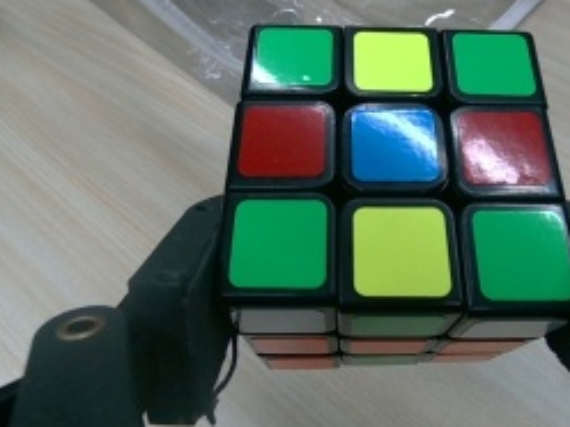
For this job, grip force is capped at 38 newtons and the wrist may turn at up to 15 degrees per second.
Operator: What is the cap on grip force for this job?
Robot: 38 newtons
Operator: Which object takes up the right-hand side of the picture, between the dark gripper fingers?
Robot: It is a Rubik's-style puzzle cube with coloured stickers.
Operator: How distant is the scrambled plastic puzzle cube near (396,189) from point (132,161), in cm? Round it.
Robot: roughly 20 cm
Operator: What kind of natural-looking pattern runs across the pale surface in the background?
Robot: Woodgrain
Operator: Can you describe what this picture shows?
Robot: A black gripper is around a scrambled puzzle cube with colourful stickers, above a light wood-grain surface with some clear plastic behind it.
